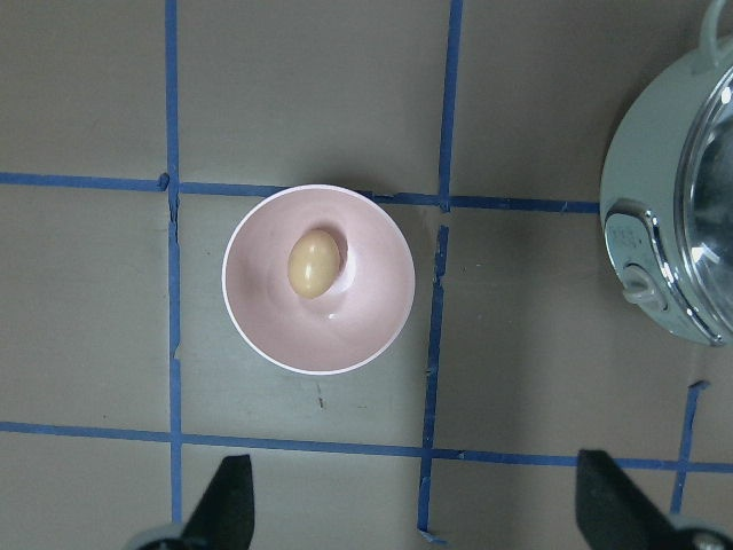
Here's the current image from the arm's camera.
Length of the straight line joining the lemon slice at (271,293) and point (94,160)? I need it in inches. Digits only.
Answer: no lemon slice visible
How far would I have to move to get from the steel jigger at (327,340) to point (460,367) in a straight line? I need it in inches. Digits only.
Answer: can't see any steel jigger
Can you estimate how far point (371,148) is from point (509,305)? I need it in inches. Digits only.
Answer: 7.2
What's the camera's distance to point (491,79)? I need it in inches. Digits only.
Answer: 17.4
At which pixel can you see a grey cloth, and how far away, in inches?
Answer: can't see any grey cloth
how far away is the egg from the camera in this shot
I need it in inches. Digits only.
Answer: 17.0
